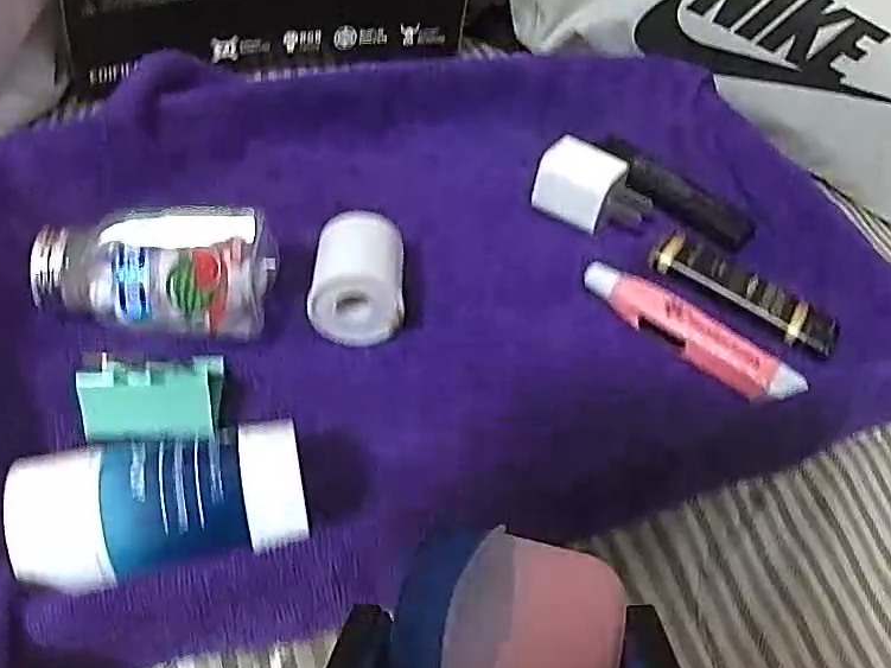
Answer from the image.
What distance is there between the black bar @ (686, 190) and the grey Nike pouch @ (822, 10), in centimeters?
12.5

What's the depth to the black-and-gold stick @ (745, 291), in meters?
0.263

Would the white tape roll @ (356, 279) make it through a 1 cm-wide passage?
No.

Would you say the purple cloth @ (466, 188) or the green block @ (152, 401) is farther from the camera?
purple cloth

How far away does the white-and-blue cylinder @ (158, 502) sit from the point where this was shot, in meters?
0.151

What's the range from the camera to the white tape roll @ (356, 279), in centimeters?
21.5

